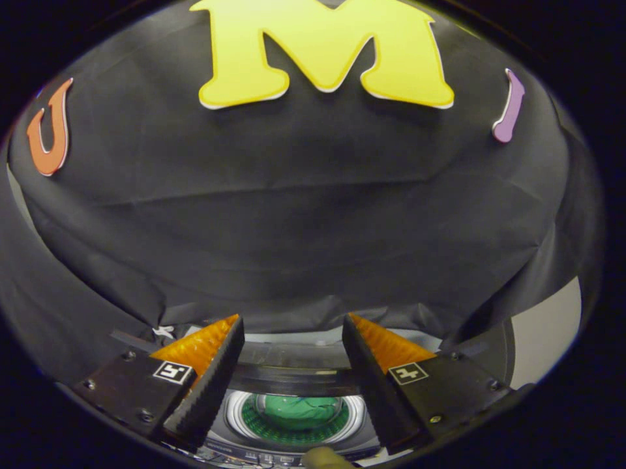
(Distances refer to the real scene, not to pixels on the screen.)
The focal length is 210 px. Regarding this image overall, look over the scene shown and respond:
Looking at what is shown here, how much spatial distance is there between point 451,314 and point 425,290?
23.2 cm

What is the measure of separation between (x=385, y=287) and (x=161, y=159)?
70.4 cm

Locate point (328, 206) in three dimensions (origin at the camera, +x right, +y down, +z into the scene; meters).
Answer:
(0.027, -0.056, 0.369)

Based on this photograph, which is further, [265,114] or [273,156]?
[273,156]

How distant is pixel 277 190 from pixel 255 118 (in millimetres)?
140

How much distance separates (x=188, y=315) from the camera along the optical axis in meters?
0.741

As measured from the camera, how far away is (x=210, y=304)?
70.3cm

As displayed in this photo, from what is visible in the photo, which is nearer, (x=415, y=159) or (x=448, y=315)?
(x=415, y=159)

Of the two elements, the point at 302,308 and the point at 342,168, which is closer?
the point at 342,168

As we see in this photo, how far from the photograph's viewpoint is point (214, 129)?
9.02 inches

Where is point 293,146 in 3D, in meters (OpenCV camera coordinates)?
(-0.026, -0.141, 0.270)

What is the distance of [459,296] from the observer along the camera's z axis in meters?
0.629

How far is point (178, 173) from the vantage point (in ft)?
0.903

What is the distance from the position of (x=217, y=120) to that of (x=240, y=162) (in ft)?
0.275

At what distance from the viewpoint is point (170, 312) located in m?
0.730

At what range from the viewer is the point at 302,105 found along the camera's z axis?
0.721 feet

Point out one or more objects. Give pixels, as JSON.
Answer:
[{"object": "washing machine", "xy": [292, 435]}, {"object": "lid", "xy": [292, 379]}]

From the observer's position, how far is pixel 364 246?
0.474m
